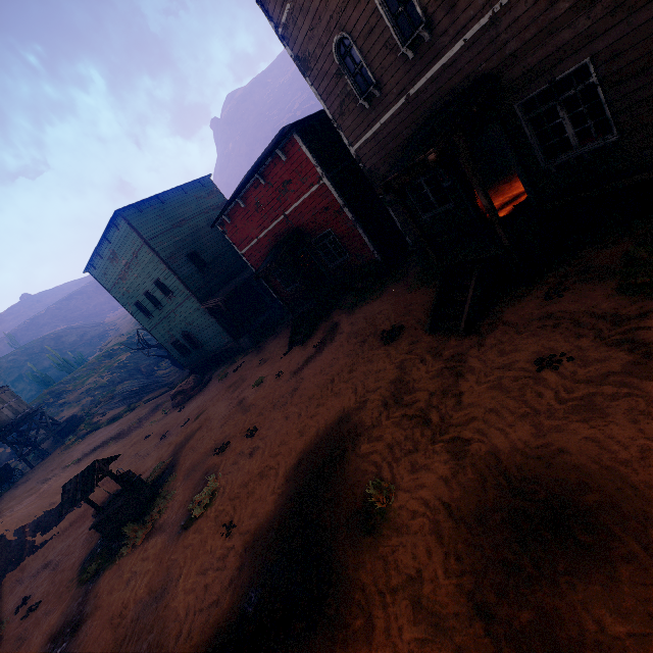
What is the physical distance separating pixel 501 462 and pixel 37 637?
13.1 metres

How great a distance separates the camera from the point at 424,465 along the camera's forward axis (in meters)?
5.35

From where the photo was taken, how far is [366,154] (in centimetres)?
1098

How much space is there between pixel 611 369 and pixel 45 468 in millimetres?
33031

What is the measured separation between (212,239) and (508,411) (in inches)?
877

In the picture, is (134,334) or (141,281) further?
(134,334)

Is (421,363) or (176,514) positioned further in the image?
(176,514)

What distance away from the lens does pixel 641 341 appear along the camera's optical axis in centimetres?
470

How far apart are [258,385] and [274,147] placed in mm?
9697

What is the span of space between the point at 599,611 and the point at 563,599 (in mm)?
276

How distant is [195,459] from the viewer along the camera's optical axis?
1184 cm

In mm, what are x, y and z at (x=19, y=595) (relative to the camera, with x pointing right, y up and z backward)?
(-11518, -10100, -12266)

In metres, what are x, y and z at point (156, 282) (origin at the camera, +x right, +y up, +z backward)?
(-11.31, 2.95, -21.73)

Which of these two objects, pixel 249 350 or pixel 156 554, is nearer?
pixel 156 554

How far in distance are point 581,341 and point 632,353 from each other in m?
0.75

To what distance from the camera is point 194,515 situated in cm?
867

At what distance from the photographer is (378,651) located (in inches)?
146

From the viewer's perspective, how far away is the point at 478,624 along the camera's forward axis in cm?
337

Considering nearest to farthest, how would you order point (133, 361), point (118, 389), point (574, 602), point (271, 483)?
point (574, 602), point (271, 483), point (118, 389), point (133, 361)

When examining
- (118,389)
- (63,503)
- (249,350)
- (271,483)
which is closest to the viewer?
(271,483)

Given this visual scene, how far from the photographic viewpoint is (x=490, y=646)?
319cm

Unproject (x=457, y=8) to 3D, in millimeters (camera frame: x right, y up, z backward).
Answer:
(2634, 6384, -6559)

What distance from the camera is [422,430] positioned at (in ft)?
19.6
